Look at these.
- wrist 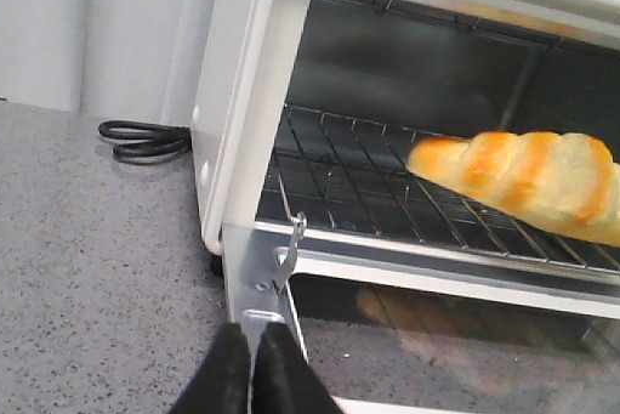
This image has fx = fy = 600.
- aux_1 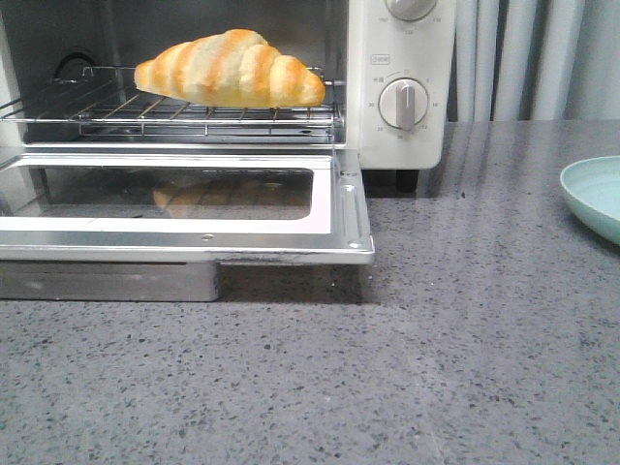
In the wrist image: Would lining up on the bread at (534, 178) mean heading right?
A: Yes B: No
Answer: A
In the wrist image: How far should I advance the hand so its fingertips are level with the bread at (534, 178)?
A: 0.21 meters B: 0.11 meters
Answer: A
